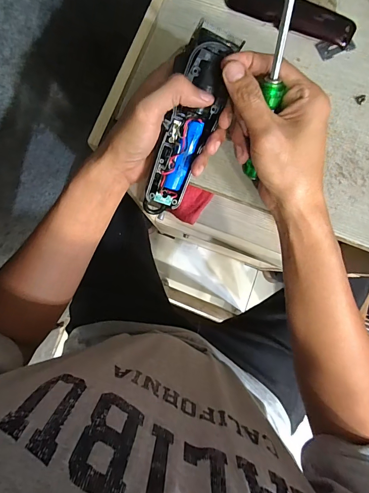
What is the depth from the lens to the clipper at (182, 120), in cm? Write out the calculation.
Edge pixels: (209, 24), (153, 214)
Actual span across the line of sight ≈ 18.2 cm
Span in the image = sqrt((209 - 153)^2 + (214 - 24)^2) = 198 px
Focal length ≈ 320 px
Depth = focal length * actual span / span in the image = 320 * 18.2 / 198 = 29.4 cm
